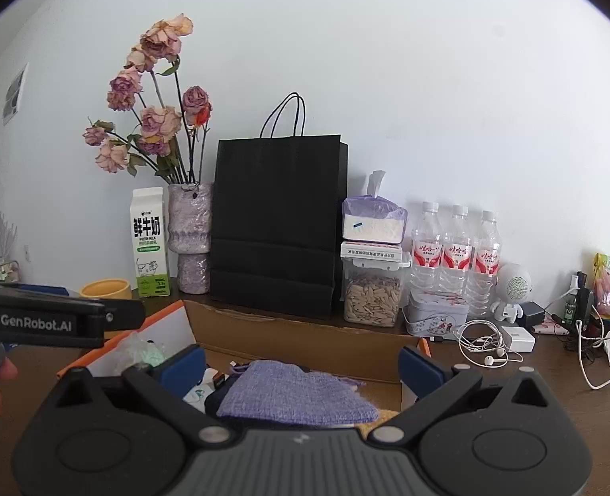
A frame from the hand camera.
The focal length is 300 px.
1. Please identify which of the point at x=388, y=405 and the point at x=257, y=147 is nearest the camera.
The point at x=388, y=405
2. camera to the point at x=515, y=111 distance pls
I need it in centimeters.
Approx. 46.6cm
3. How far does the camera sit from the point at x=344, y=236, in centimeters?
Approx. 47.7cm
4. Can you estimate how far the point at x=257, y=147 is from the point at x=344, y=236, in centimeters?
Approx. 23.8cm
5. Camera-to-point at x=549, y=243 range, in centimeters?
Approx. 48.9cm
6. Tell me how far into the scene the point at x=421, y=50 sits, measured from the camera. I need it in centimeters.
Approx. 50.0cm
